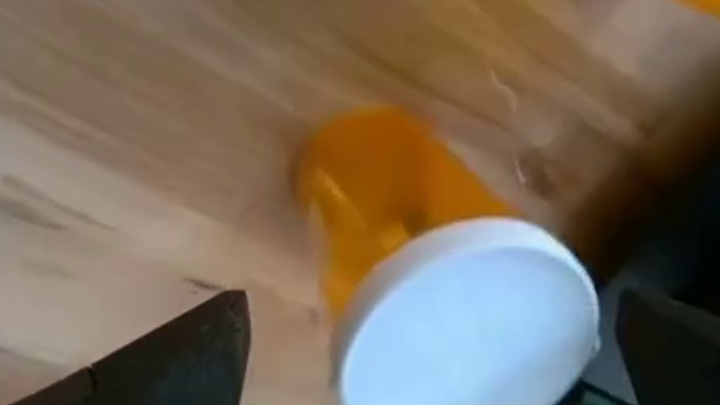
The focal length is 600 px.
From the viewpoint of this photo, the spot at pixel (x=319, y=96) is 15 centimeters away.
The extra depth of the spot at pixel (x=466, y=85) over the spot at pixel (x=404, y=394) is 5 centimeters.
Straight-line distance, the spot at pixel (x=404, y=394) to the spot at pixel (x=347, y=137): 7 centimeters.
